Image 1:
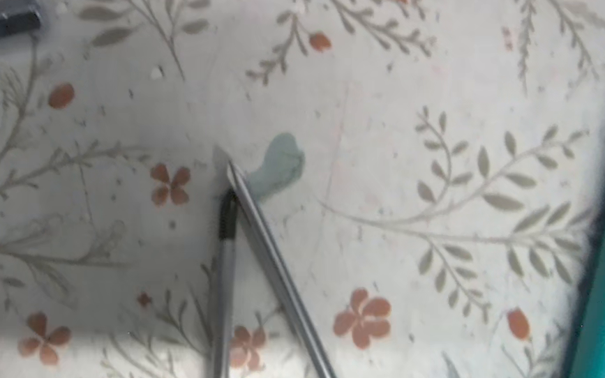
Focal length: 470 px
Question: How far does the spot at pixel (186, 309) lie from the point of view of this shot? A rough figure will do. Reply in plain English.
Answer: That's 13 cm.

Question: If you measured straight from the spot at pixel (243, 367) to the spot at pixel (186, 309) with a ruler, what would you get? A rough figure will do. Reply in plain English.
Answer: I get 2 cm.

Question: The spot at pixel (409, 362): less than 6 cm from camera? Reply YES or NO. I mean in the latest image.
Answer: NO

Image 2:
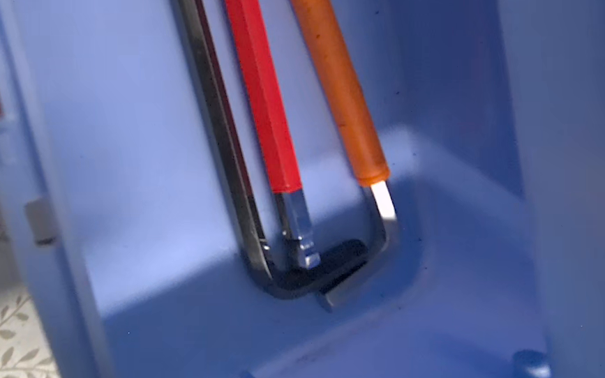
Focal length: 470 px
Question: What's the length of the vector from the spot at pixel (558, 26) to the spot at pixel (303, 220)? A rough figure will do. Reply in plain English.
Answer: 8 cm

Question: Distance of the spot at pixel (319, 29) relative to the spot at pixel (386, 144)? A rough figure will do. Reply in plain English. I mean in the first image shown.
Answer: Best guess: 4 cm.

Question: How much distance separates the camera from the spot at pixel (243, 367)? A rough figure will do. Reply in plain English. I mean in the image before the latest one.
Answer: I'd say 14 cm.

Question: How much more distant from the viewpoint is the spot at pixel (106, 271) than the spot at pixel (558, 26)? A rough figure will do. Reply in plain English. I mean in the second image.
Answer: The spot at pixel (106, 271) is farther by 2 cm.

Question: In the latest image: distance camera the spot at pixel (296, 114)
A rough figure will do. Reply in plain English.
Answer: I'd say 16 cm.

